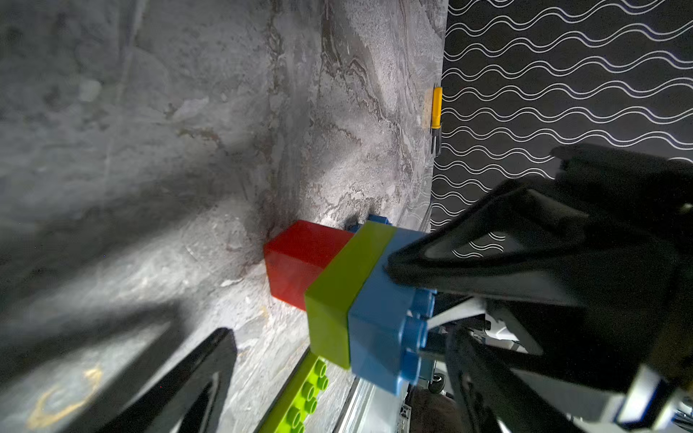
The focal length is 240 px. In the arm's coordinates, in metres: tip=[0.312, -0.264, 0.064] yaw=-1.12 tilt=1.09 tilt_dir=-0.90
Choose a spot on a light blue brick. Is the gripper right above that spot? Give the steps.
Light blue brick: at (378, 329)
Where the gripper would land: (341, 341)
Offset right in the picture ≈ 0.002 m
Offset up in the picture ≈ 0.010 m
Picture right, in the arm's axes = (cos(yaw), sin(yaw)) = (cos(-1.12), sin(-1.12)) = (0.436, -0.900)
Picture up, in the arm's axes = (-sin(yaw), cos(yaw)) = (0.900, 0.436)
Move = offset right · picture right + offset up · picture up = 0.002 · (0.436, -0.900) + 0.010 · (0.900, 0.436) = (0.010, 0.003) m
New position = tip + move = (0.312, -0.264) + (0.010, 0.003) = (0.322, -0.261) m
Length of the move = √(0.010² + 0.003²) = 0.010 m
Lined up (within 0.02 m)? 0.010 < 0.02, so yes
